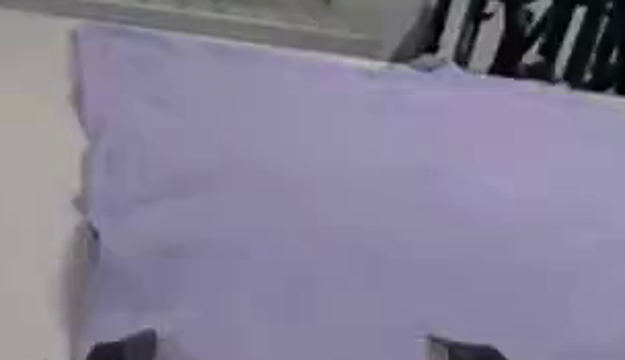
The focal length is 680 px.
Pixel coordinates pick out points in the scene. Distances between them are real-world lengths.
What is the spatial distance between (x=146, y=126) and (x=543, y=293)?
0.232m

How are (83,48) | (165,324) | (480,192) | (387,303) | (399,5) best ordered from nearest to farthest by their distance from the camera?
(165,324), (387,303), (480,192), (83,48), (399,5)

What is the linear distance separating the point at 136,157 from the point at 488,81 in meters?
0.440

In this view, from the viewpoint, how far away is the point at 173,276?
0.264 m

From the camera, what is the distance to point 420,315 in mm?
283

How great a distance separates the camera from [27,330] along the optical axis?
0.717 feet

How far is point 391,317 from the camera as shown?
276 mm

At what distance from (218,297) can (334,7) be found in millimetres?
1199

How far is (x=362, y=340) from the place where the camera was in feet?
0.843

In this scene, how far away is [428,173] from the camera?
16.99 inches

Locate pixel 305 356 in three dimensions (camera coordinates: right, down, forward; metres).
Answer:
(-0.003, 0.062, 0.239)

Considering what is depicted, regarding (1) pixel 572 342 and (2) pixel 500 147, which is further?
(2) pixel 500 147

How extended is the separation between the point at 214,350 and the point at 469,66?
118.1 cm

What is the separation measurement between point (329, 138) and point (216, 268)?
0.609 ft

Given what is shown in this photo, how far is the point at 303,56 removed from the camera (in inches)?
24.64

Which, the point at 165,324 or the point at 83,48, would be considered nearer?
the point at 165,324

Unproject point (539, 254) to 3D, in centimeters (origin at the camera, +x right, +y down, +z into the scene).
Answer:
(11.7, 3.8, 36.2)

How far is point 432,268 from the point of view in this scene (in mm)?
322

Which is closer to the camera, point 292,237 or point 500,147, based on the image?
point 292,237

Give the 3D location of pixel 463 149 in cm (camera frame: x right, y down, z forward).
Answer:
(10.5, -2.1, 48.7)

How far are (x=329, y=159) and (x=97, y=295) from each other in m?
0.202

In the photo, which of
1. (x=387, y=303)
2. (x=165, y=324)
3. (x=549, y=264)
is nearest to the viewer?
(x=165, y=324)

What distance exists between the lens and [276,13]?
1.138 metres
